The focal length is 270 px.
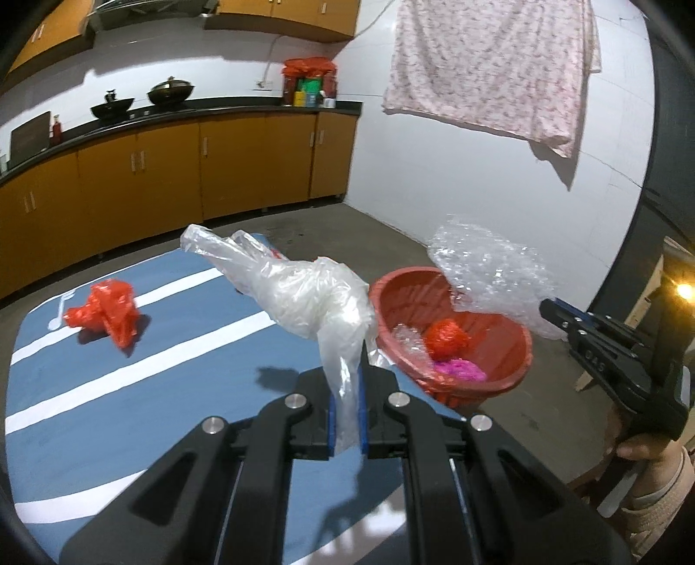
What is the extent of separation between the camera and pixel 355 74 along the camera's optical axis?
1.613 metres

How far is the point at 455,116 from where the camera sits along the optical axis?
47.19 inches

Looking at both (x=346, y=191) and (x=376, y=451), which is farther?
(x=346, y=191)

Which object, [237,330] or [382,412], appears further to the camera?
[237,330]

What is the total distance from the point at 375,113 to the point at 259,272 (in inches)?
77.13

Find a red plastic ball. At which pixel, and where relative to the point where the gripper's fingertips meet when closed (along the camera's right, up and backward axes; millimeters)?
(445, 337), offset (186, -65, -341)

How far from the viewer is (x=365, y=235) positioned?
1.730 meters

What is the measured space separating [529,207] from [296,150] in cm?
147.0

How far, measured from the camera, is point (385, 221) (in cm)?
191.3

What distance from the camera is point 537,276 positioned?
190 millimetres

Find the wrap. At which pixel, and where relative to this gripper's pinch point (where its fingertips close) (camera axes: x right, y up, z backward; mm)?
(486, 278), offset (113, 39, -64)

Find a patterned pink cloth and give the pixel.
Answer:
[490,70]

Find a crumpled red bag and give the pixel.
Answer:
[104, 313]

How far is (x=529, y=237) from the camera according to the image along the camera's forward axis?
1.142 metres

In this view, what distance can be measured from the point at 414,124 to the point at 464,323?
145.6cm

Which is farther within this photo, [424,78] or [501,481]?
[424,78]

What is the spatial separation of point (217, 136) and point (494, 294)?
1598 mm

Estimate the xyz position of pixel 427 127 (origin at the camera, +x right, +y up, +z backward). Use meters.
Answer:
(0.497, 0.962, -1.381)

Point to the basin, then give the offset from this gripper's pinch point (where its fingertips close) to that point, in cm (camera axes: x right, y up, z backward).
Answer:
(403,296), offset (10.8, 1.3, -36.1)

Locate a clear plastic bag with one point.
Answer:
[304, 300]

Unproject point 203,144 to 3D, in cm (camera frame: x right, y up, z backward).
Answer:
(-81.0, 79.7, -120.5)

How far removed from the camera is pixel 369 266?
143.7 centimetres

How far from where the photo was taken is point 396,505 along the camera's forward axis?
0.545 feet
